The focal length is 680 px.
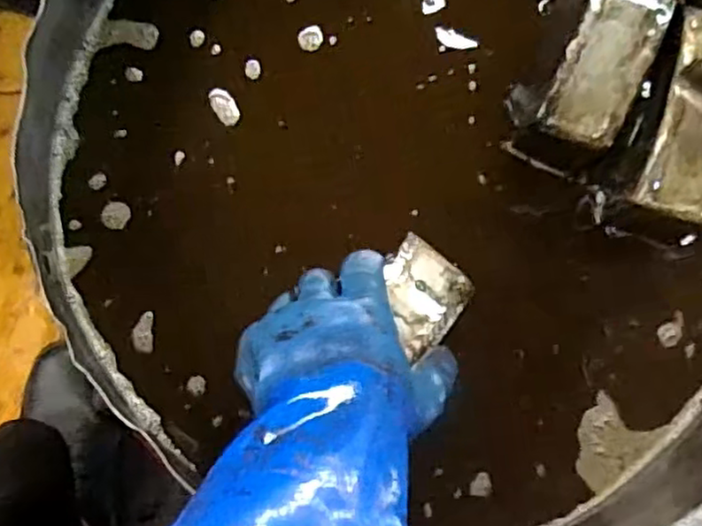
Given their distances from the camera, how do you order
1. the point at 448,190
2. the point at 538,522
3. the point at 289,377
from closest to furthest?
the point at 289,377
the point at 538,522
the point at 448,190

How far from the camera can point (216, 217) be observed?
0.525 metres

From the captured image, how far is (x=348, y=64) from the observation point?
1.877 ft

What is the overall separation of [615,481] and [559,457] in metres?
0.047

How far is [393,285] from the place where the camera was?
445 millimetres

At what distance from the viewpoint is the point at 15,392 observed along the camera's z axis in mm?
805

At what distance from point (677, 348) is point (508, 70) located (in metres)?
0.265

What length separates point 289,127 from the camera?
55.1 centimetres

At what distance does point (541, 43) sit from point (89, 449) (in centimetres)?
57.9

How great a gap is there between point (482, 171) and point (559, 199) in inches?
2.68

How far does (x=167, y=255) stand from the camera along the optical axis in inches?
20.30

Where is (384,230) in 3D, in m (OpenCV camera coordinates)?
(0.026, -0.024, 0.541)

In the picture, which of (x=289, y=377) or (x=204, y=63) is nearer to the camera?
(x=289, y=377)

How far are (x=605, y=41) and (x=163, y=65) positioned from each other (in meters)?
0.331

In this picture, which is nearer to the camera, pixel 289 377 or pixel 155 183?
pixel 289 377

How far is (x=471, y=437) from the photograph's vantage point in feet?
1.703

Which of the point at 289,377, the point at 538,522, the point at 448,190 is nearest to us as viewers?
the point at 289,377

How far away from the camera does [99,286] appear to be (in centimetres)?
50.4

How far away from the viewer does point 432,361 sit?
41.7cm

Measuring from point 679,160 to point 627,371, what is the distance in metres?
0.166

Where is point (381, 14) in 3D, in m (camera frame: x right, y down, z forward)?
(0.025, -0.204, 0.585)

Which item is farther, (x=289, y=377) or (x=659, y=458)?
(x=659, y=458)

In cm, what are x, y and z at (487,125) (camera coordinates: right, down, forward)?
(11.1, -11.2, 57.8)
